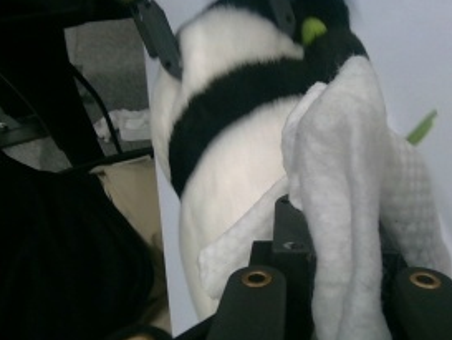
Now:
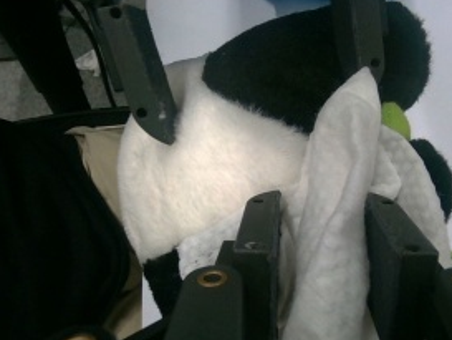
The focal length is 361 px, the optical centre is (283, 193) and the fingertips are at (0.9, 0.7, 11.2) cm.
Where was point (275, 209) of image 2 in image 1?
[230, 106]
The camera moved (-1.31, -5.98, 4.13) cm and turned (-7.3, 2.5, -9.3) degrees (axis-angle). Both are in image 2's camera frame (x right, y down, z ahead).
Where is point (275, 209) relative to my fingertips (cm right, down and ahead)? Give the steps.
Same point in image 1: (230, 106)
Lens distortion: small
Without the rotation = (230, 106) rotated by (7.3, -2.5, 9.3) degrees = (231, 46)
Disparity in y = 46 − 209 = -163 px
Pixels from centre = 46 − 193 = -147 px
Depth = (focal length × move down − pixels from centre × move ahead) / disparity = (361 × (-5.98) − (-147) × 4.13) / (-163) = (-2158.78 − (-607.11)) / (-163) = -1551.67 / (-163) = 9.5 cm
Right of the camera = (x − centre x) × depth / focal length = (275 − 283) × 9.5 / 361 = -0.2 cm
Down from the camera = (y − centre y) × depth / focal length = (209 − 193) × 9.5 / 361 = 0.4 cm
From the fingertips = (right, down, depth) − fingertips = (-0.2, 0.4, 9.5) − (0.9, 0.7, 11.2) = (-1.1, -0.3, -1.7) cm
Between the fingers? yes
